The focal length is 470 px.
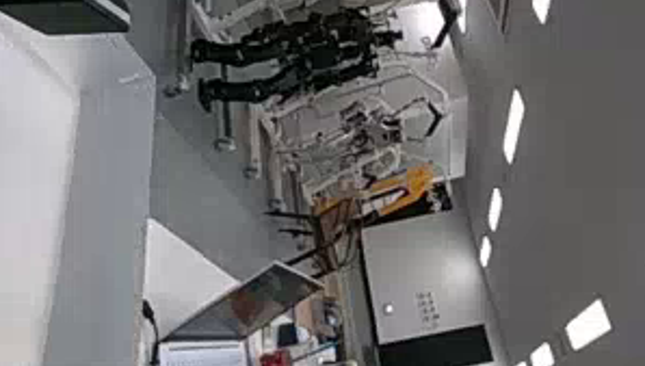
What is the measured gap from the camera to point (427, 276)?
7.529m

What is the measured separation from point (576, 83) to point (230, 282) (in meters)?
3.465

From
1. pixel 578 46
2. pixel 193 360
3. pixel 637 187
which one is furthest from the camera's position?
pixel 578 46

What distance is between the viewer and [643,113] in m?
2.778

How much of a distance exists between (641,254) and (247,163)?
293.7cm

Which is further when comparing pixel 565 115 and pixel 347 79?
pixel 565 115

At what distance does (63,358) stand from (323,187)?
4784mm

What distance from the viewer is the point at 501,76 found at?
5288mm

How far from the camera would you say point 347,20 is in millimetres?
2939

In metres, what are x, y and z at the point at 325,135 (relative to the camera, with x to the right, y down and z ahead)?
(0.044, -0.456, 4.582)

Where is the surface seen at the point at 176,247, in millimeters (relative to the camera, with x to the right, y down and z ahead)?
(-274, 124, 908)

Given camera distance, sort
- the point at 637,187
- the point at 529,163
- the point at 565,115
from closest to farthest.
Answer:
1. the point at 637,187
2. the point at 565,115
3. the point at 529,163

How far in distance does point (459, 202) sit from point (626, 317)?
4536mm

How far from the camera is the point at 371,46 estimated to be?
3049 millimetres

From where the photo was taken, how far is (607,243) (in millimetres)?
3461

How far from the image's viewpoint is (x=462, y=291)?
7.373m

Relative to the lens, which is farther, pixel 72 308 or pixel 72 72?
pixel 72 72

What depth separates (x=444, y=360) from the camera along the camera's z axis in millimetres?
7135

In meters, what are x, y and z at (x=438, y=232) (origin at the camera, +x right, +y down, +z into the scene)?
(1.945, 0.834, 7.704)

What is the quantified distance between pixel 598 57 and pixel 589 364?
8.983ft

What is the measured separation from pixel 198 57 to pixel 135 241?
272.4cm

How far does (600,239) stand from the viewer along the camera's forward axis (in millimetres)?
3560
